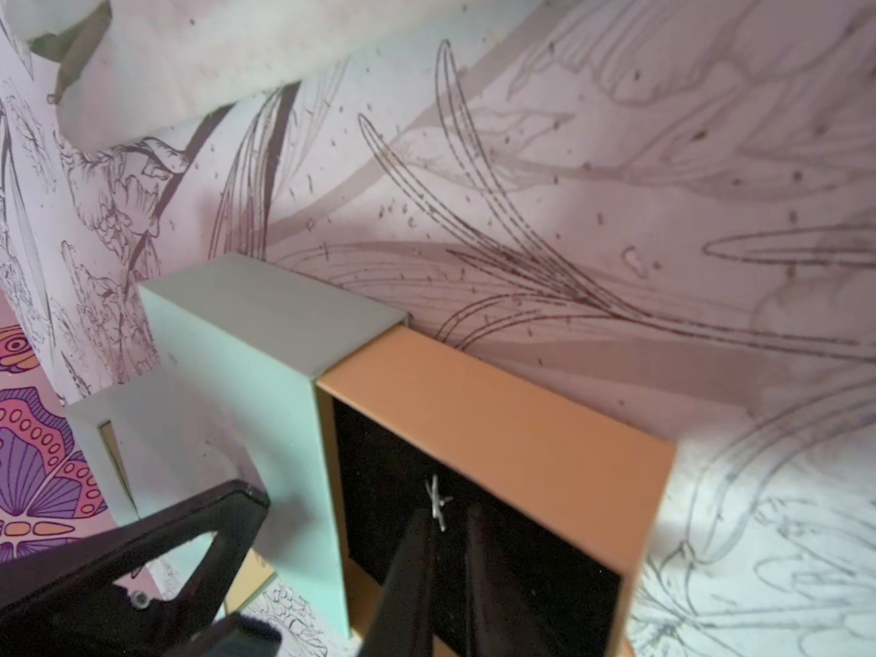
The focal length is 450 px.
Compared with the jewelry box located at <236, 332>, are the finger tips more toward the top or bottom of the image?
bottom
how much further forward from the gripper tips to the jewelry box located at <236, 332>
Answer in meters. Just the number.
0.040
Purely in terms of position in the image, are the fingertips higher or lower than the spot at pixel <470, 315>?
lower
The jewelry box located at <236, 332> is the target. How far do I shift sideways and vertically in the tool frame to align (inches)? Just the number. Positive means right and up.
(-2.3, 0.9)
